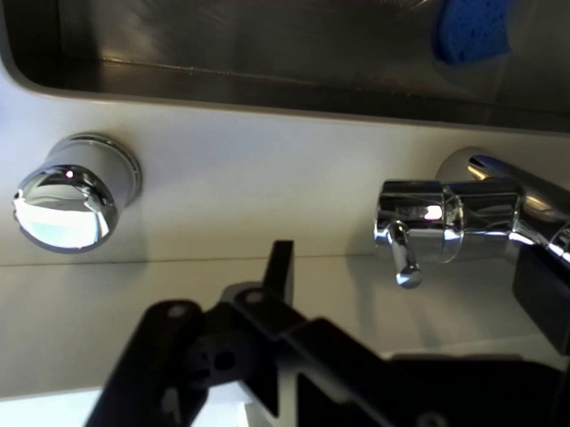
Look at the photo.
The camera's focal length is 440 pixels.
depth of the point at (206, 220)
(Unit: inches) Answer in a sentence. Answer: Relative to the camera, the point at (206, 220) sits at a depth of 10.7 inches.
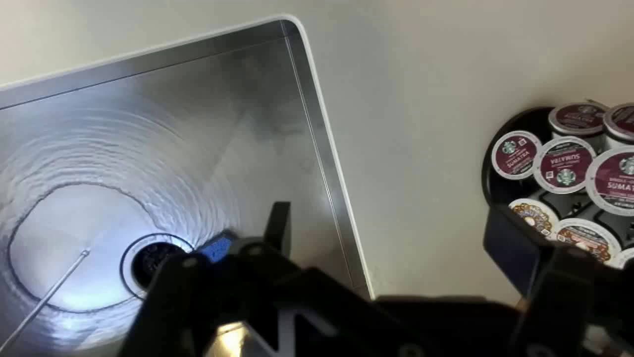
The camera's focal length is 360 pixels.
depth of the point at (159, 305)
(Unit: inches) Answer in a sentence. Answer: Relative to the camera, the point at (159, 305) sits at a depth of 3.5 inches.
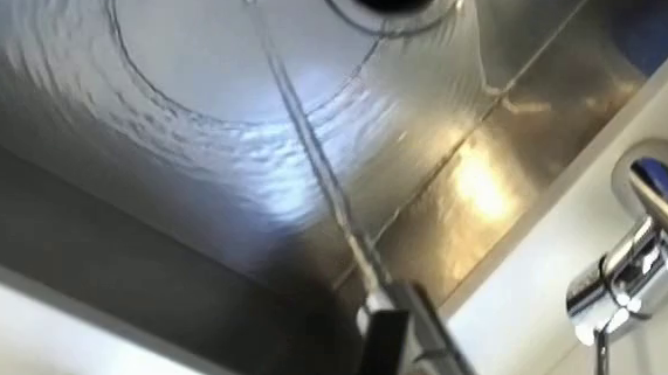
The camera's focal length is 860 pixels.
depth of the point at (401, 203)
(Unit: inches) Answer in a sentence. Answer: Relative to the camera, the point at (401, 203) sits at a depth of 28.4 inches.
